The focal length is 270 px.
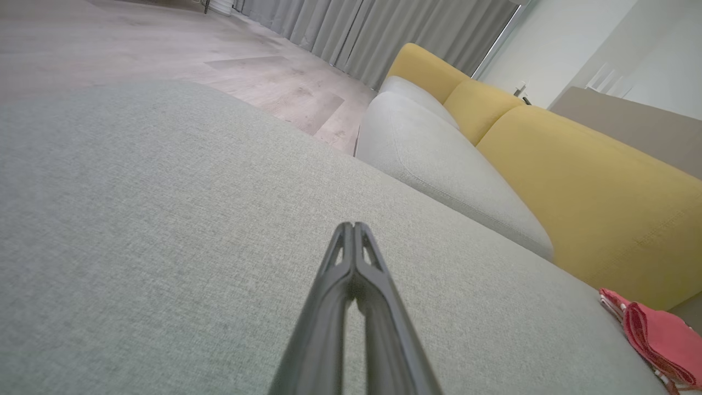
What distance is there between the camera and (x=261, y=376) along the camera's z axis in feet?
0.453

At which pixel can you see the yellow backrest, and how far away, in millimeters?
(592, 192), 766 millimeters

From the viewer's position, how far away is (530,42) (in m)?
2.251

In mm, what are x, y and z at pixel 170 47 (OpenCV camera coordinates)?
(-953, -855, 1373)

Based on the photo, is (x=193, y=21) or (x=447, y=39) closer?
(x=193, y=21)

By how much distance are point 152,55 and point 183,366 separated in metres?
1.582

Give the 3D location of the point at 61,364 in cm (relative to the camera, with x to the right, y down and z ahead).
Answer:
(-12.5, 6.7, 10.6)

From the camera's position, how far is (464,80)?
244.4 cm

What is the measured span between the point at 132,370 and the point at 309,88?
7.143 ft

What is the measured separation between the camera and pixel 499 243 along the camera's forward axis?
16.44 inches

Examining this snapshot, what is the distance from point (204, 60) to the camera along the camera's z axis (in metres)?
1.459

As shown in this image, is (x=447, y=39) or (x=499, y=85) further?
(x=447, y=39)

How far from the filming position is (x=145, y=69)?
42.40 inches

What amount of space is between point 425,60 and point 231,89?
6.332ft

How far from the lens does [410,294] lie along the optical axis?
0.747 ft

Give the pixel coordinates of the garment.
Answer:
(657, 340)

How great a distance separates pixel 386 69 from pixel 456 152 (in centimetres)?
294.6

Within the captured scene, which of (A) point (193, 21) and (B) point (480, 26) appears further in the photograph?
(B) point (480, 26)

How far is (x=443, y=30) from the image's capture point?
10.083 feet
